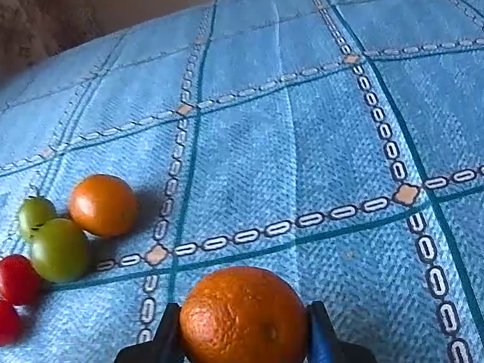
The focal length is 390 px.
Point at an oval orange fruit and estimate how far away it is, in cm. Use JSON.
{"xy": [101, 205], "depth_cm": 19.6}
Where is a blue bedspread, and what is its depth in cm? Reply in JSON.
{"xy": [384, 138], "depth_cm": 20.3}
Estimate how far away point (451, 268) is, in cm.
14.2
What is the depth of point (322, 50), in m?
0.28
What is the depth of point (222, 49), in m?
0.33
